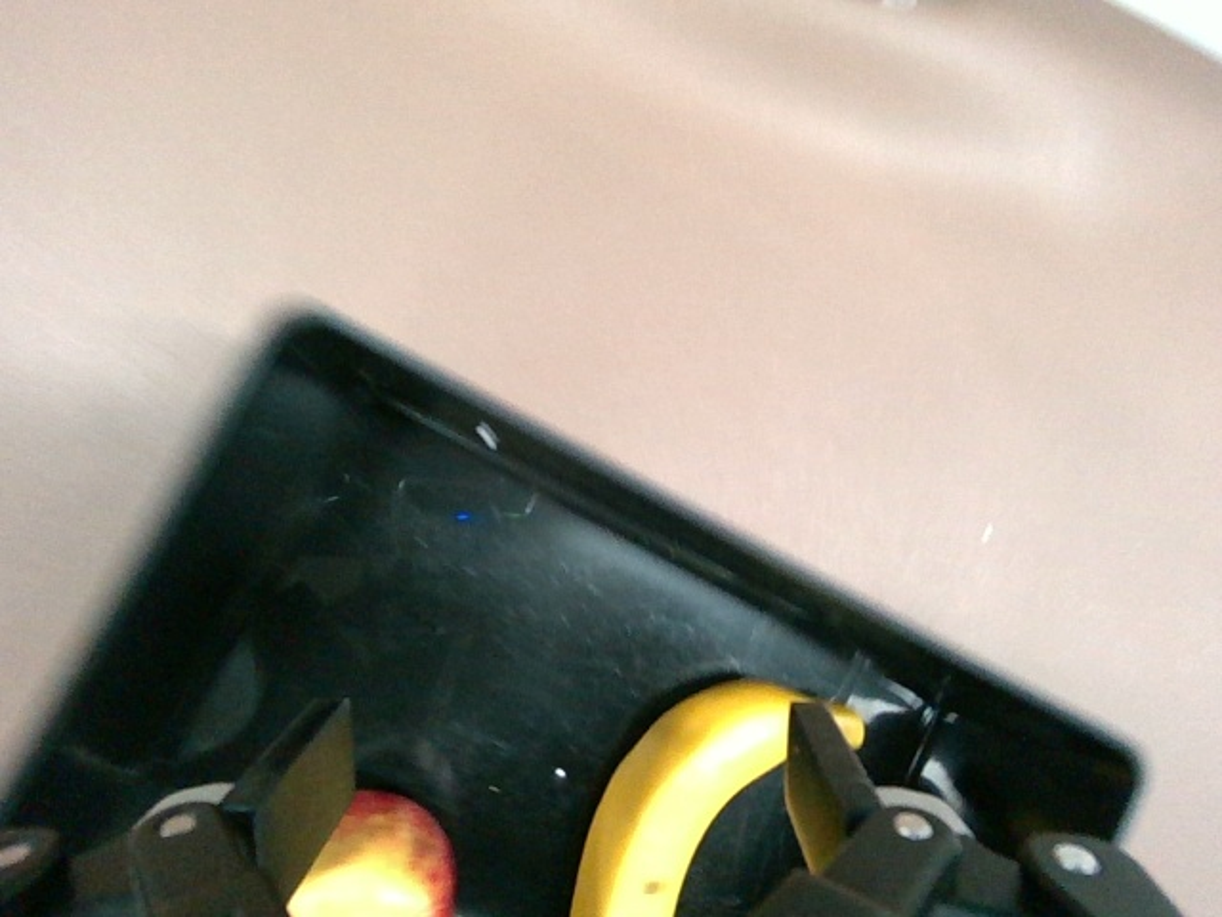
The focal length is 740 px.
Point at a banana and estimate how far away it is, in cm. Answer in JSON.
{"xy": [722, 736], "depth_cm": 28.3}
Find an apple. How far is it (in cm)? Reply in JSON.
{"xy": [384, 864], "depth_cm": 24.2}
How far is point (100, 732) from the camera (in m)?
0.219
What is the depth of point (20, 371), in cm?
28.4
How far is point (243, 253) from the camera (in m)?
0.299
